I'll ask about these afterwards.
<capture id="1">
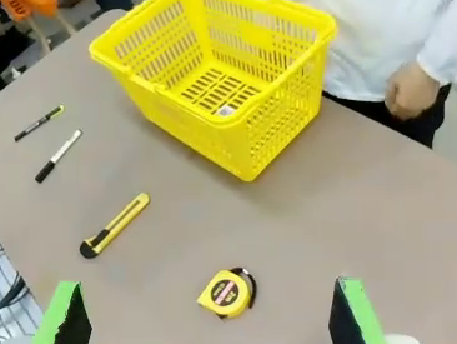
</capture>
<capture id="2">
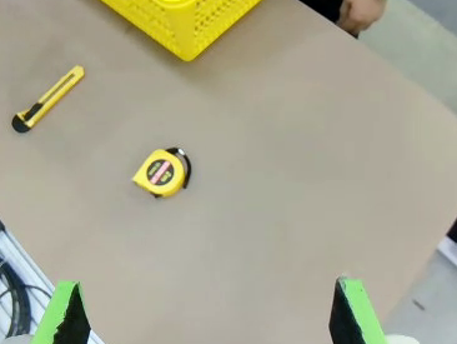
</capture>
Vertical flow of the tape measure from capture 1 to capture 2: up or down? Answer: Up
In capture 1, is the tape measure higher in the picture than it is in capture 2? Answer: No
